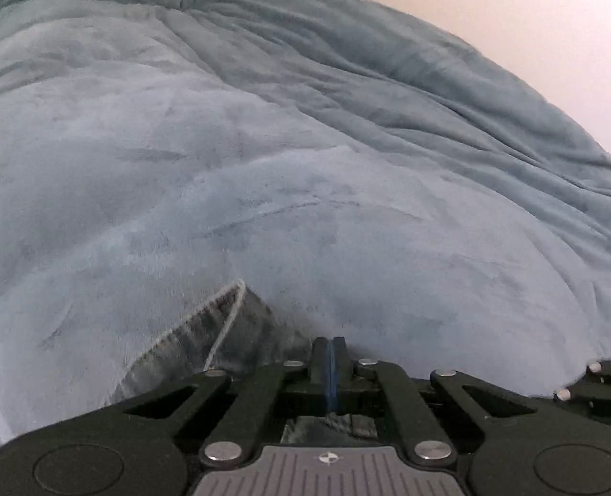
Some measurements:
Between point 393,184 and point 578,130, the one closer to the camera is point 393,184.
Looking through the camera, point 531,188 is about 0.450 m away.
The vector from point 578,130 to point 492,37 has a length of 0.322 m.
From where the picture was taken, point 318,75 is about 0.620 m away.
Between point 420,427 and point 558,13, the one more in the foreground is point 420,427.
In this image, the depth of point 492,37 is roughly 0.655 m.
